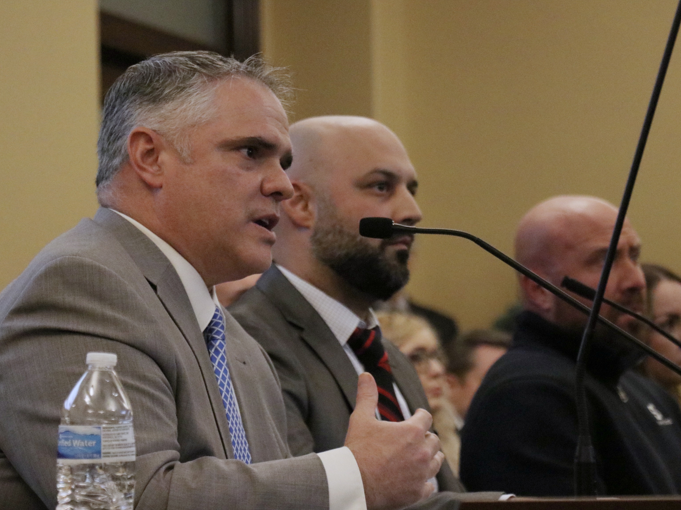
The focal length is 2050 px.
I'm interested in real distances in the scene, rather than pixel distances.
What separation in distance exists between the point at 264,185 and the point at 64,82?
4657 mm

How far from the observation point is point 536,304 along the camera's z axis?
5903 millimetres

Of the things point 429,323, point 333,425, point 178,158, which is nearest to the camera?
point 178,158

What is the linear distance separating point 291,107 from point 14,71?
3.83 m

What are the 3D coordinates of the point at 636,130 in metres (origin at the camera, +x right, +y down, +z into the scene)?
(1.73, -0.73, 12.01)

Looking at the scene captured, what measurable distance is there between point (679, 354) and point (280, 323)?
2901mm

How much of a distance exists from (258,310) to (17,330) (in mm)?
2038

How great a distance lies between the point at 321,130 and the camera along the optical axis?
17.2 feet

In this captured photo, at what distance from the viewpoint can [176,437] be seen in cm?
274

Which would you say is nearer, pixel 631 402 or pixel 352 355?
pixel 352 355

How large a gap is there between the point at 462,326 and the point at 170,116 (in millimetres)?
9664

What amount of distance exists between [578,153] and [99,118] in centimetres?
466

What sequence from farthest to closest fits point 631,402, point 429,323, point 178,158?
point 429,323 → point 631,402 → point 178,158

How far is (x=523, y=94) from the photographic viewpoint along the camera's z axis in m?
12.8

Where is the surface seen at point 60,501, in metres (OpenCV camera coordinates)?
(-0.33, 0.29, 2.40)

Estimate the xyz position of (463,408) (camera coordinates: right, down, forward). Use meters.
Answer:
(0.54, 0.67, 8.93)

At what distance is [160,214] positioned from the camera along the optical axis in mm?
3381

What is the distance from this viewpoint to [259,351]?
3955 millimetres

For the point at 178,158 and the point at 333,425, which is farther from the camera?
the point at 333,425

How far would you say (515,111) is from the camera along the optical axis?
1288cm

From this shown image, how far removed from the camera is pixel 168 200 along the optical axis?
11.1ft

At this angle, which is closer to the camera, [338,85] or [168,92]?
[168,92]

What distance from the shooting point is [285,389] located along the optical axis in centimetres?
429
